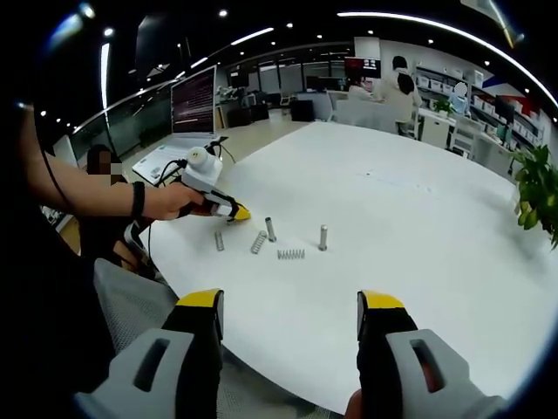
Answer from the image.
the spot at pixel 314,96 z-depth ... 3897 millimetres.
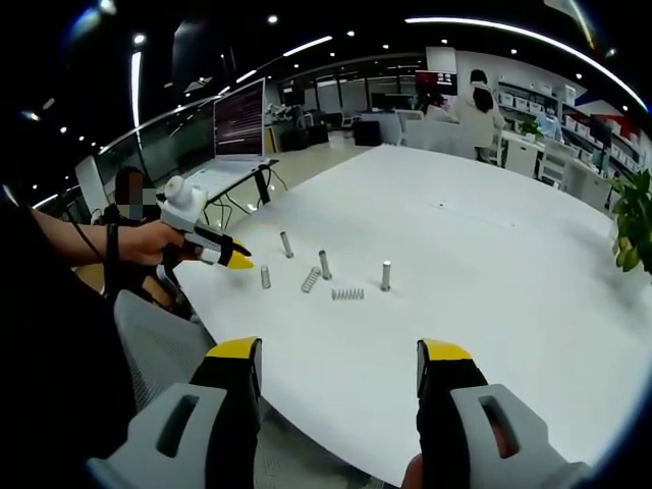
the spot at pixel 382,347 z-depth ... 267 millimetres.
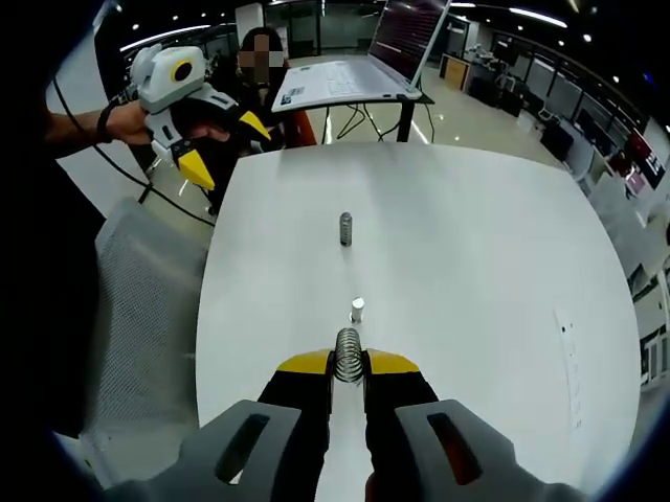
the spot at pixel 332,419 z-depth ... 197 millimetres.
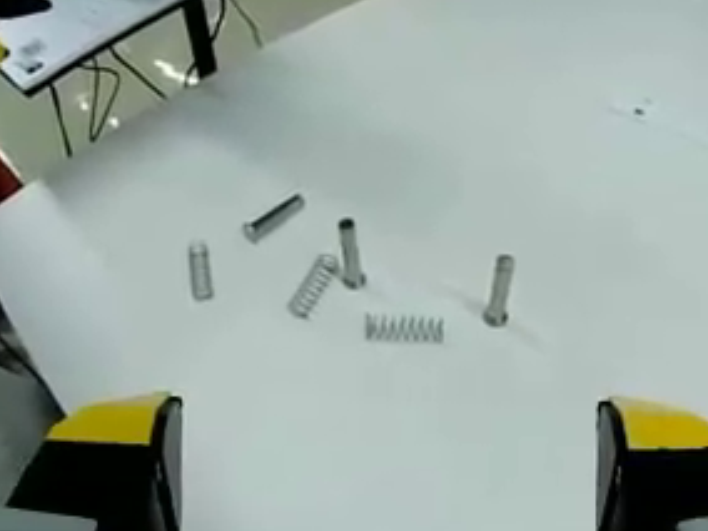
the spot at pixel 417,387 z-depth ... 324 millimetres.
